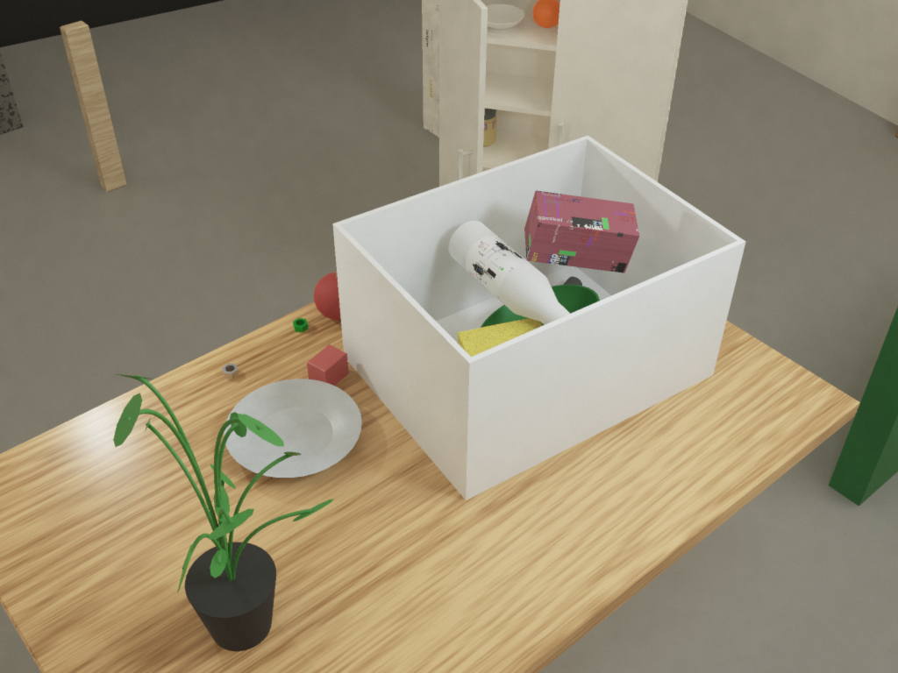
Prompt: Checking: how far is the bottle at pixel (x=505, y=272) from the box at pixel (x=580, y=231)? I need it in m. Tell me briefly.
Response: Roughly 0.10 m.

Prompt: What's the camera's distance to the bottle at pixel (x=505, y=272)? I need it in m. Answer in a sentence.
Response: It's about 1.24 m away.

Prompt: The spot at pixel (x=847, y=495) and the box at pixel (x=580, y=231): which one is nearer to the camera? Tell me briefly.
Response: Looks like the box at pixel (x=580, y=231).

Prompt: Camera-to-nut at pixel (x=230, y=373) range? I need it in m. Tell me briefly.
Response: 1.33 m or so.

